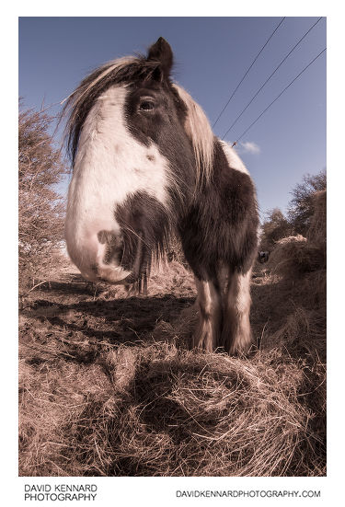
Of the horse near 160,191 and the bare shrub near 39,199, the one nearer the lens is the horse.
